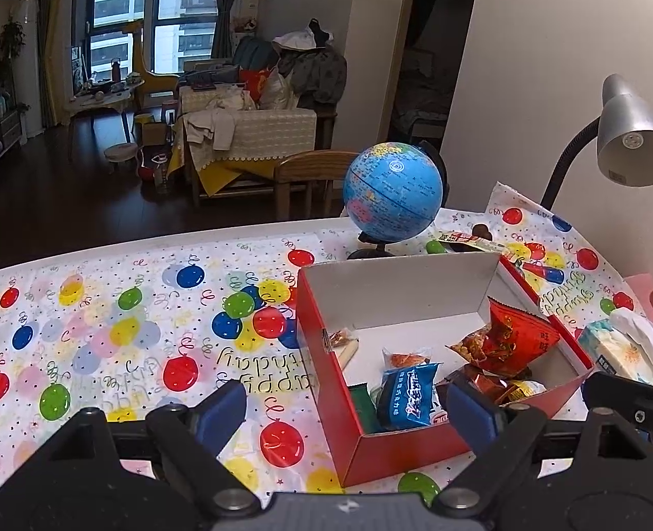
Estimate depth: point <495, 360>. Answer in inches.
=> 14.4 in
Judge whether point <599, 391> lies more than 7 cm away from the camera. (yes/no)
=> yes
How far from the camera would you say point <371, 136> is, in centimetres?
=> 225.8 cm
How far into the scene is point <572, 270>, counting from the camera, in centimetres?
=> 60.6 cm
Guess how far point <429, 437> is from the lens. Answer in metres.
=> 0.283 m
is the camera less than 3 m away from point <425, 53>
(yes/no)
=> no
